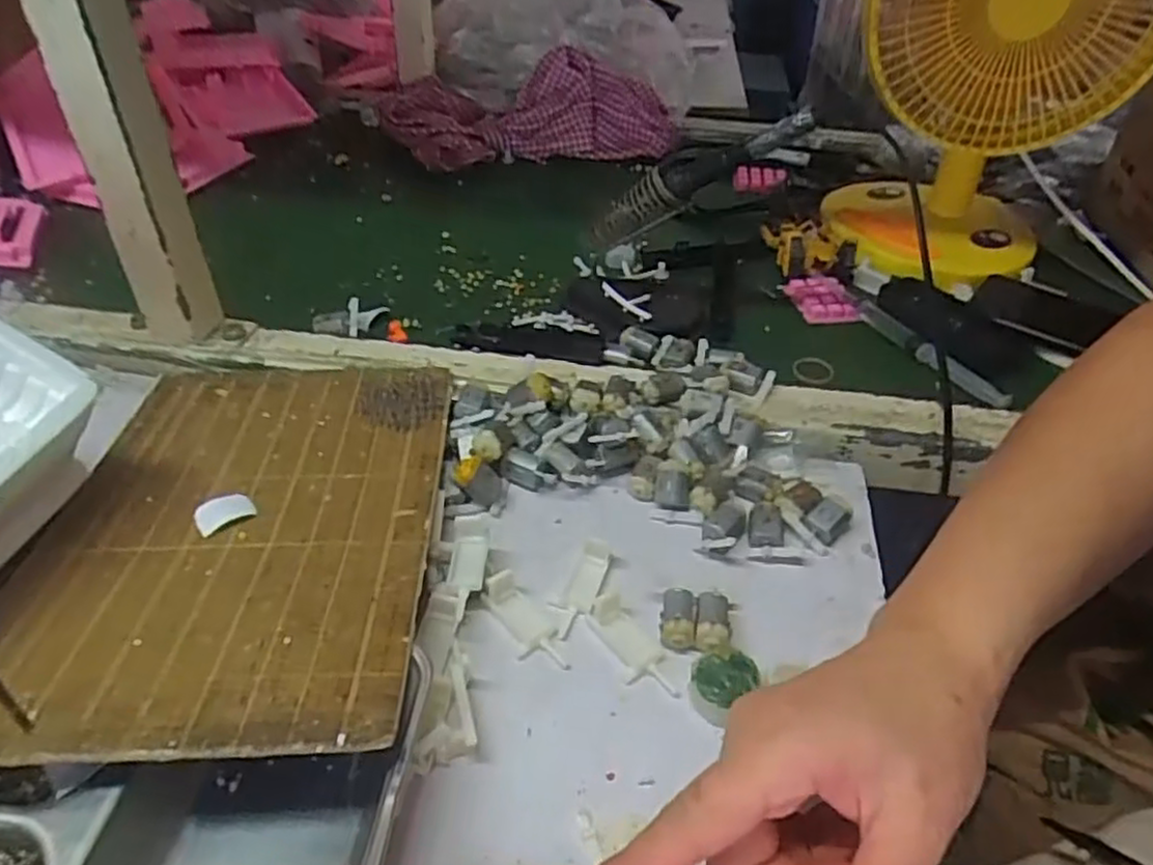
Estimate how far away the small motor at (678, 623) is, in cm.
38.3
